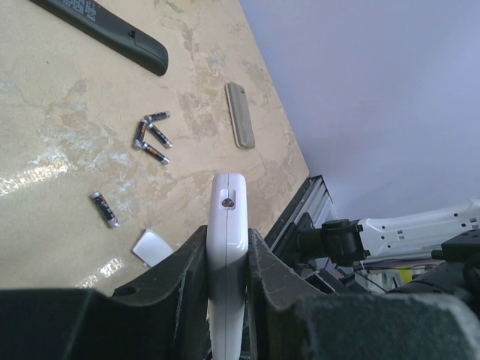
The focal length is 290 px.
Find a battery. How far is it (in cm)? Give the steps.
Position in the image: (97, 198)
Edges: (94, 193), (116, 227)
Apparent size = sqrt((116 - 94)^2 + (227 - 193)^2) = 40 px
Real size ≈ 4.3 cm
Distance from the camera = focal length * real size / apparent size = 290 * 4.3 / 40 = 31.2 cm
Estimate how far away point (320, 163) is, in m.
0.85
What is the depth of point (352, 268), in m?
0.89
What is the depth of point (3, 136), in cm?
25.5
